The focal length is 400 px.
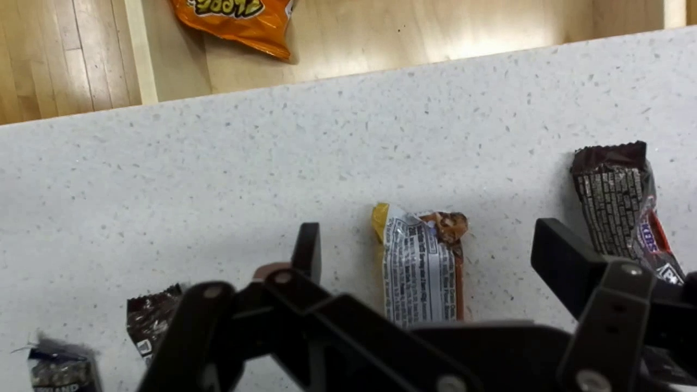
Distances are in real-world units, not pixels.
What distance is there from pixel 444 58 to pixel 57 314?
34.2 centimetres

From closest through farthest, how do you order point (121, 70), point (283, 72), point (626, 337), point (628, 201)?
point (626, 337), point (628, 201), point (283, 72), point (121, 70)

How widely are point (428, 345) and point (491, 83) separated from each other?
6.39 inches

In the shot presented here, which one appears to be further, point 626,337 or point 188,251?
point 188,251

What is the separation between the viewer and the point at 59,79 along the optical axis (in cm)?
117.3

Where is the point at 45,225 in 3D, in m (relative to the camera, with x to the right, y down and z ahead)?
(-0.188, 0.018, 0.246)

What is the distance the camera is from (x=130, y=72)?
45.06 inches

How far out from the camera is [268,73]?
14.41 inches

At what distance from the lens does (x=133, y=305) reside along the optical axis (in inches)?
8.77

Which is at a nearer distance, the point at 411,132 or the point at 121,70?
the point at 411,132

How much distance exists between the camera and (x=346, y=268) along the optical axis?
0.741ft

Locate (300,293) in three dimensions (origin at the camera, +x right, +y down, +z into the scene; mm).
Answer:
(-14, 27, 108)

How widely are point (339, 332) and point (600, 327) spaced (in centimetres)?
5.7

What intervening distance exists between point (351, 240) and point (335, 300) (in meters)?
0.126

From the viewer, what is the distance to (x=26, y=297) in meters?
0.253

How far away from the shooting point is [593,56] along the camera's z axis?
0.646 feet

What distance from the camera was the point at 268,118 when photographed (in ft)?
0.726
